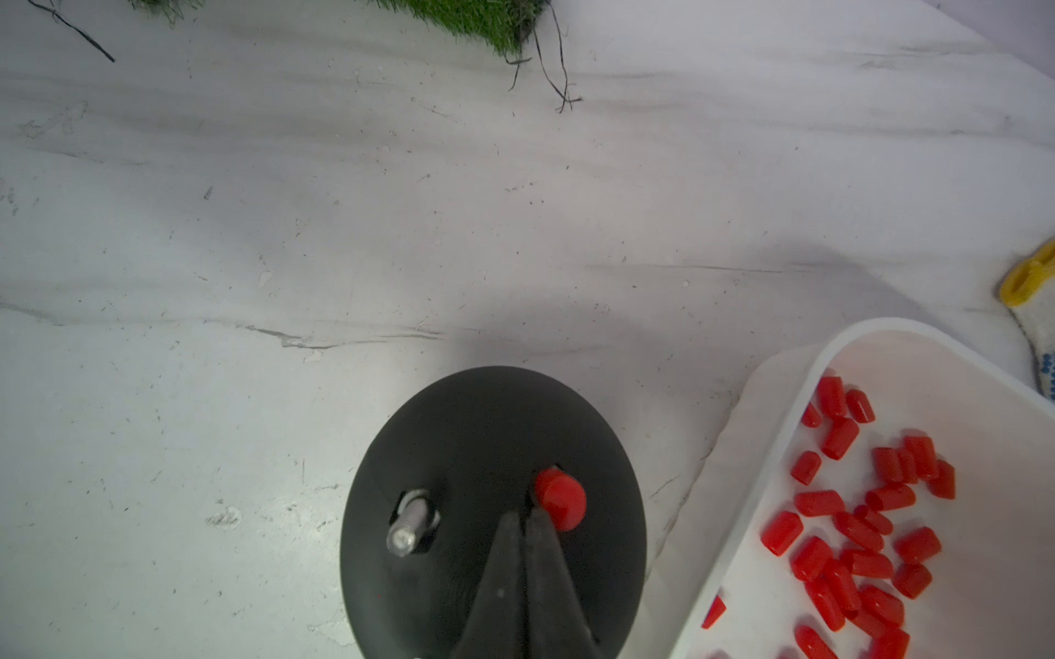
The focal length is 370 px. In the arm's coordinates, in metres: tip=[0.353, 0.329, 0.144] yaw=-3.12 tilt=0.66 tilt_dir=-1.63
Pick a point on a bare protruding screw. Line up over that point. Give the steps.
Bare protruding screw: pixel (411, 522)
Spot straight below the gripper: (510, 458)
Error right in the picture ~ -0.029 m
Error up in the picture ~ 0.002 m
Picture right, in the arm's axes = (cos(yaw), sin(yaw)) = (cos(-3.12), sin(-3.12)) = (-1.000, -0.022)
Picture up, in the arm's axes = (-sin(yaw), cos(yaw)) = (0.022, -1.000)
Move = error right * picture right + error up * picture up = -0.029 * (-1.000, -0.022) + 0.002 * (0.022, -1.000) = (0.029, -0.001) m
Target = tip + move = (0.353, 0.329) + (0.029, -0.001) = (0.382, 0.328) m
Length of the move = sqrt(0.029**2 + (-0.001)**2) = 0.029 m
Lined up before moving (within 0.02 m)? 0.029 >= 0.02, so no
